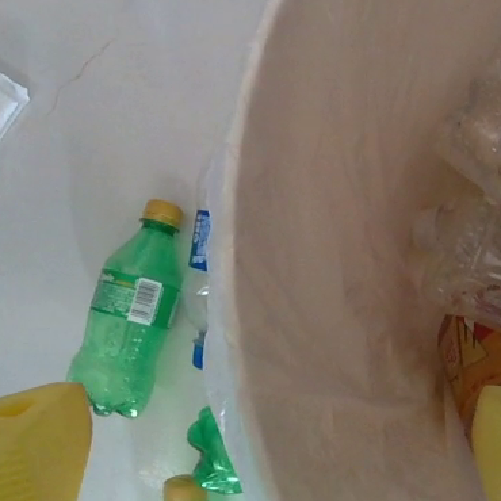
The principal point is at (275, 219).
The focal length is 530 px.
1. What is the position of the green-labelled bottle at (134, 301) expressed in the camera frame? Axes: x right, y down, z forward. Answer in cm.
(-9.9, 5.8, 37.6)
